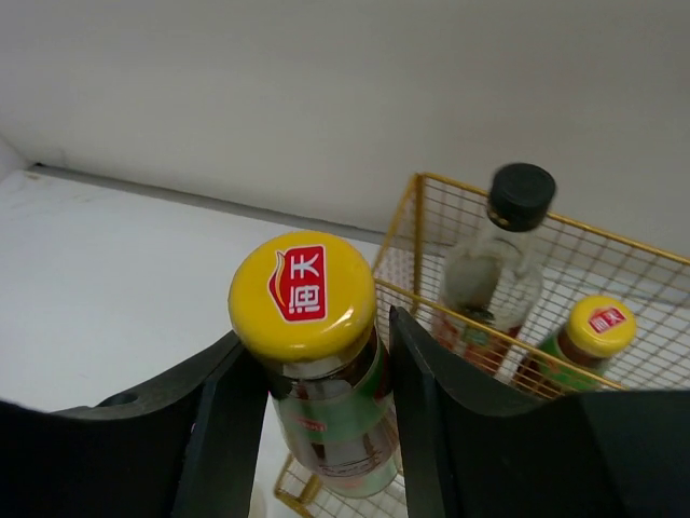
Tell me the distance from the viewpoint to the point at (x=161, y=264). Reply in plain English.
Close to 58.1 cm.
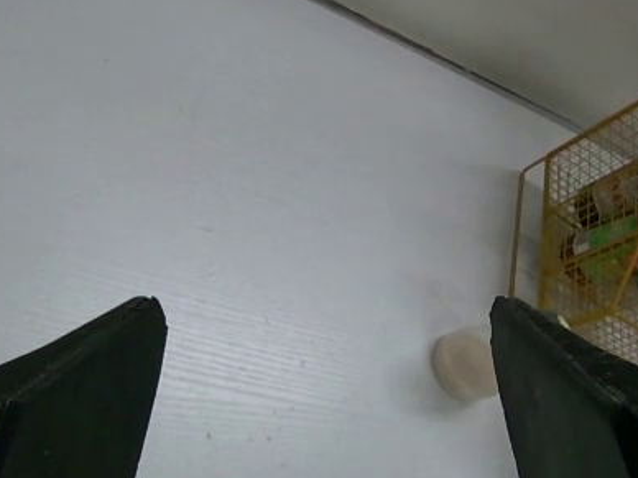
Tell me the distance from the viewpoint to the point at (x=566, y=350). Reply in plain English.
Close to 10.5 cm.
